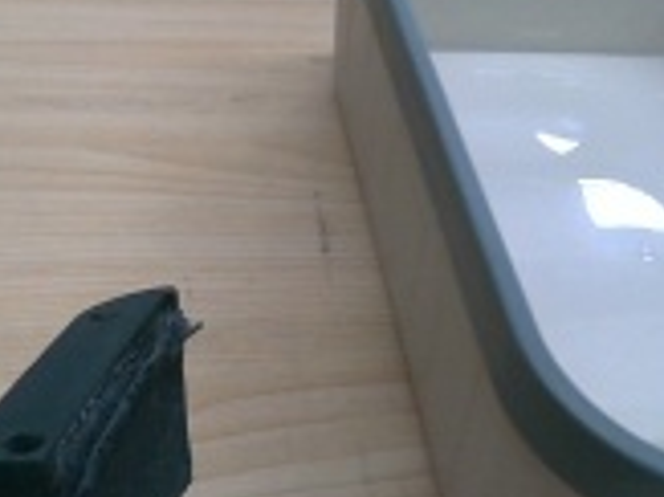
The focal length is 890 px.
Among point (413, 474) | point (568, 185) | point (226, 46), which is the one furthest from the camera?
point (226, 46)

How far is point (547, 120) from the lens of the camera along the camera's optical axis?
343 millimetres

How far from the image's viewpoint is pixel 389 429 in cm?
23.5

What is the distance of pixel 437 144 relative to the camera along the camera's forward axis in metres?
0.182

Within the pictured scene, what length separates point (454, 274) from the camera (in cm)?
18.4

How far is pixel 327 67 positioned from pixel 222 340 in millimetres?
148

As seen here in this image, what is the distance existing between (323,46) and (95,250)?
0.146 metres

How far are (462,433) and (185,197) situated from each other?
138mm

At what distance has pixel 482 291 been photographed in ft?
0.511

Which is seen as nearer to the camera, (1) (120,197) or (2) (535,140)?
(1) (120,197)

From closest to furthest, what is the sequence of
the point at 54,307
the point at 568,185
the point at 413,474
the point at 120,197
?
1. the point at 413,474
2. the point at 54,307
3. the point at 120,197
4. the point at 568,185

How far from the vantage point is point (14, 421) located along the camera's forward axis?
0.234ft

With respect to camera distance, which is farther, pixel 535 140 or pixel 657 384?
pixel 535 140

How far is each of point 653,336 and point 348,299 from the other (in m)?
0.095

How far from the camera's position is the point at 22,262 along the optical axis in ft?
0.870

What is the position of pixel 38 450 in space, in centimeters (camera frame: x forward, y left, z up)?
(6.7, 2.2, -1.5)

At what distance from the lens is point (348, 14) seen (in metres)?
0.288

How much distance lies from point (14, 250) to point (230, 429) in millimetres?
91

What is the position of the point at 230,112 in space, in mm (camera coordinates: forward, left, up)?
(330, 37, 50)

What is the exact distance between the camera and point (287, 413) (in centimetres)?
23.6

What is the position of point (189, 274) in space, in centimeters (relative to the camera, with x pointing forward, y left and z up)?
(26.9, 4.3, -0.8)

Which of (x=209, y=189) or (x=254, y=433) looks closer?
(x=254, y=433)
